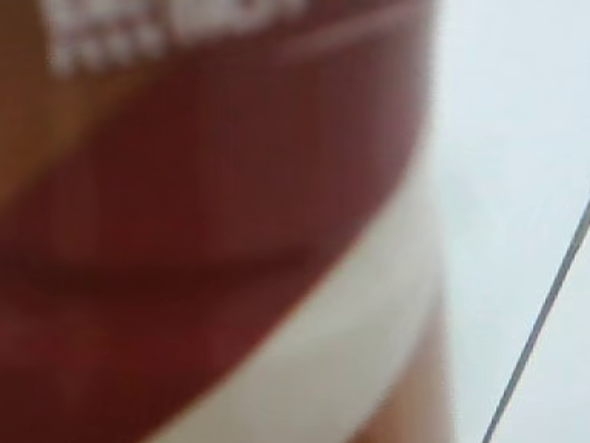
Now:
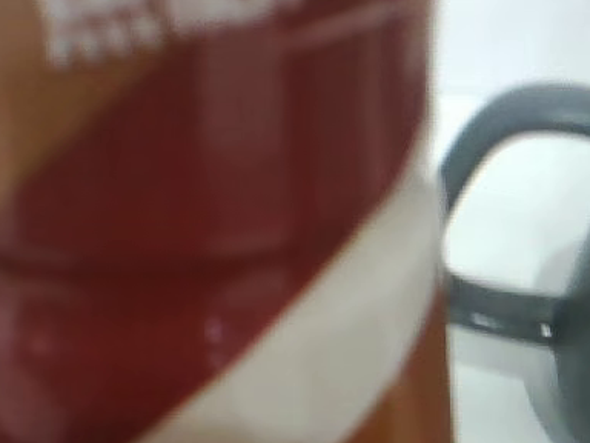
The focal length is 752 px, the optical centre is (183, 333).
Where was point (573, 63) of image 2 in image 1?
out of view
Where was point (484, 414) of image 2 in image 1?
out of view
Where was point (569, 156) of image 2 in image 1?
out of view
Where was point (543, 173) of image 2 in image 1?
out of view
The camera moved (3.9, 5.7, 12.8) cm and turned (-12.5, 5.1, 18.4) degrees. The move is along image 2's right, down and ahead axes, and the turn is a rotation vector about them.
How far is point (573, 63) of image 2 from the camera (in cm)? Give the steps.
Same point in image 1: out of view, so can't triangulate
Depth ≈ 27.3 cm
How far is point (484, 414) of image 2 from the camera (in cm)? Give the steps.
Same point in image 1: out of view, so can't triangulate
Depth ≈ 19.8 cm
